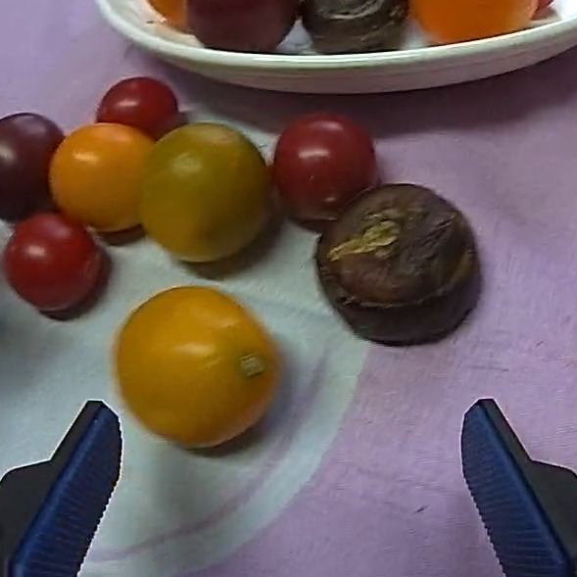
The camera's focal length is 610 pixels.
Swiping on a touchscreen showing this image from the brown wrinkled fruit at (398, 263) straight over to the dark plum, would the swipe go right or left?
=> left
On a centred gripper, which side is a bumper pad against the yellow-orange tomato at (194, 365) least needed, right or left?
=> right
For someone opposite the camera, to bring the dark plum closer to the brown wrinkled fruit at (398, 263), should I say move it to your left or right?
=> left
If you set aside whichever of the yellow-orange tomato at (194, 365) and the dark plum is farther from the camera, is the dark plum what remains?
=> no
